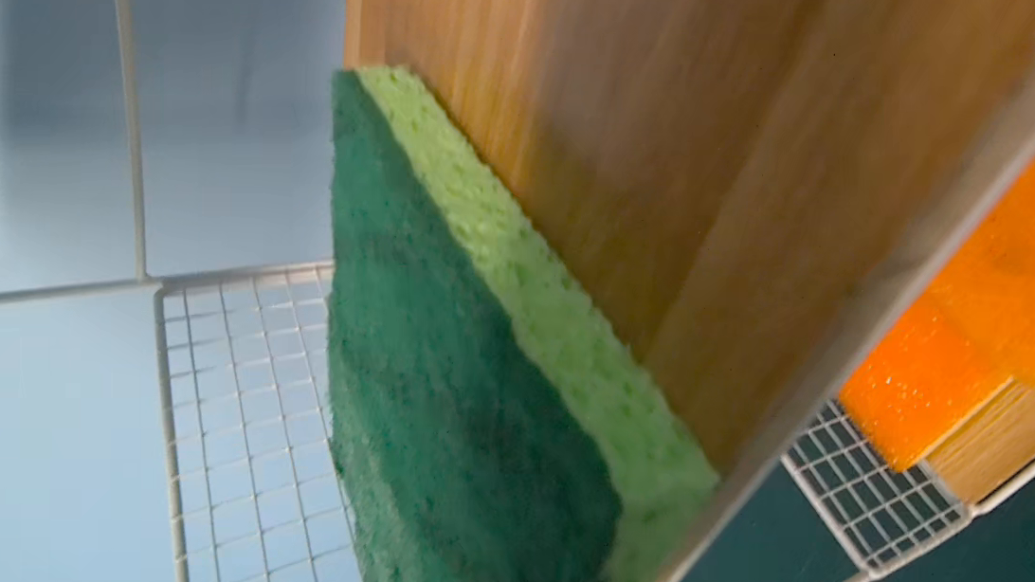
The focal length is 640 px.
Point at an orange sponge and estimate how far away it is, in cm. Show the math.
Pixel: (924, 380)
Edge pixels: (868, 436), (964, 337)
Span in the image = √((964 − 868)² + (436 − 337)²) = 138 px
Physical span ≈ 6.2 cm
Depth = focal length × physical span ÷ span in the image = 640 × 6.2 ÷ 138 = 28.8 cm
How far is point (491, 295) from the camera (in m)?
0.089
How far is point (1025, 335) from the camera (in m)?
0.244
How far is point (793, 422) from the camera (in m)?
0.070
